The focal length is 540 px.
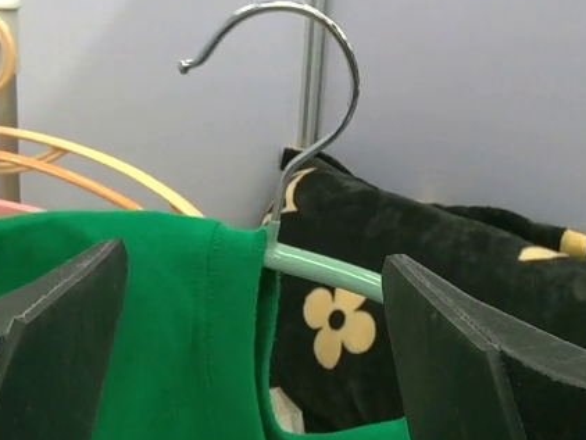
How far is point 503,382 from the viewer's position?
0.079 meters

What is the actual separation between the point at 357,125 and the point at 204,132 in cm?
26.4

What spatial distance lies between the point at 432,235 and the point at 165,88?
1.301 ft

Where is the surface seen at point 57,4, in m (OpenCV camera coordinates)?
(-0.264, -0.241, 0.577)

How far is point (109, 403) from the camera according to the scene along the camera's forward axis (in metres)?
0.192

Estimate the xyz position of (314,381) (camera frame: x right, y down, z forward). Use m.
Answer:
(0.026, 0.202, 0.695)

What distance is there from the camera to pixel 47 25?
57.6cm

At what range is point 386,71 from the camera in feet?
2.776

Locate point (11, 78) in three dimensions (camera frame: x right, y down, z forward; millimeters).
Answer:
(-223, -112, 408)

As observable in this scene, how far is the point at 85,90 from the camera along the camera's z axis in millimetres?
633

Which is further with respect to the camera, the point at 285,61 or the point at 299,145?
the point at 299,145

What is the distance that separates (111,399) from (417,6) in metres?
0.746

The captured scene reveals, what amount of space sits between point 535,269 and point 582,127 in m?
0.220

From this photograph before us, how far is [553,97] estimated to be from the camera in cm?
70.9

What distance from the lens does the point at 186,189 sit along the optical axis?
802 mm

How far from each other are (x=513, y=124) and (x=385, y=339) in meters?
0.348

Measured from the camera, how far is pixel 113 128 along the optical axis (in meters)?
0.676

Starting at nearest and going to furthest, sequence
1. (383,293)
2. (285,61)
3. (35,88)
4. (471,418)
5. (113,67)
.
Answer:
(471,418) → (383,293) → (35,88) → (113,67) → (285,61)

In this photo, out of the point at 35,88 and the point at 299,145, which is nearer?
the point at 35,88

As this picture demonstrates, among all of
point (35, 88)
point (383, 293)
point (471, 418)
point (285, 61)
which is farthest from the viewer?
point (285, 61)

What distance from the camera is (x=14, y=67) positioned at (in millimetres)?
374

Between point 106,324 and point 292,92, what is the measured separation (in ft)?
2.679

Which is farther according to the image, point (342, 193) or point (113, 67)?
point (342, 193)
